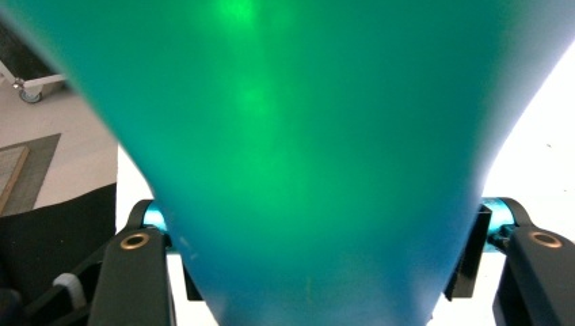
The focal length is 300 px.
(1) Is the spot at (469, 302) more distant from the camera than 31 centimetres? Answer yes or no.
Solution: No
(2) Quick one: depth of the spot at (105, 192)? In centimeters, please.
Solution: 32.5 centimetres
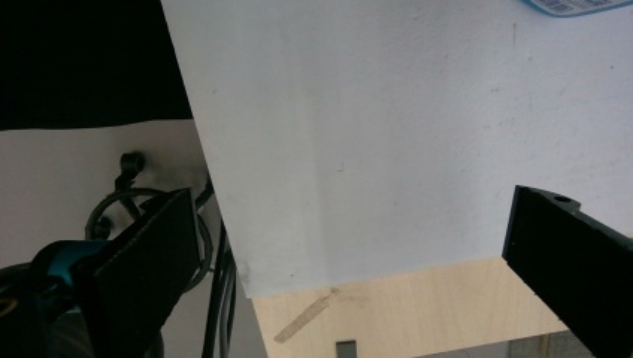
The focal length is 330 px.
(3) Is the spot at (79, 157) more distant from the camera than 200 centimetres? Answer yes or no.
Solution: No
(4) Quick one: depth of the spot at (275, 276)? In centimeters, please.
Solution: 28.2 centimetres
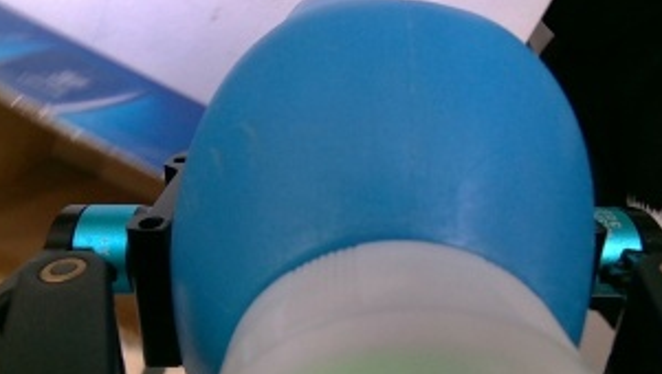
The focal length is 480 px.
(5) Is the spot at (309, 166) more distant from the camera than 16 centimetres? Answer yes or no.
Solution: No
(6) Quick one: depth of the spot at (124, 256)? In centimeters, please.
Solution: 9.5 centimetres
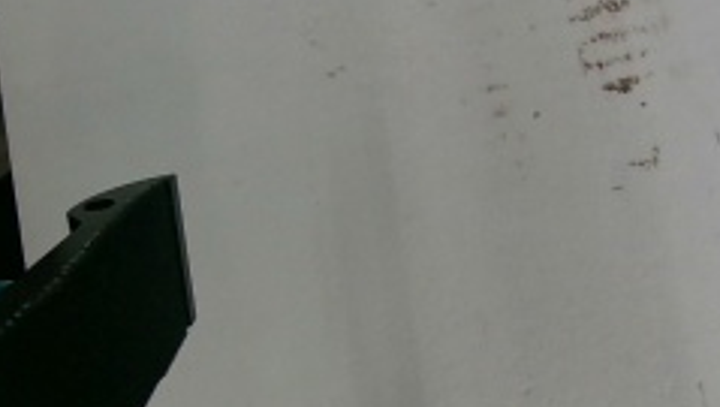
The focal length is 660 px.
(7) Is the spot at (483, 67) more distant from the camera than 50 centimetres? Answer yes or no.
Solution: No
(8) Quick one: depth of the spot at (646, 224)? In centimeters, please.
Solution: 25.9 centimetres
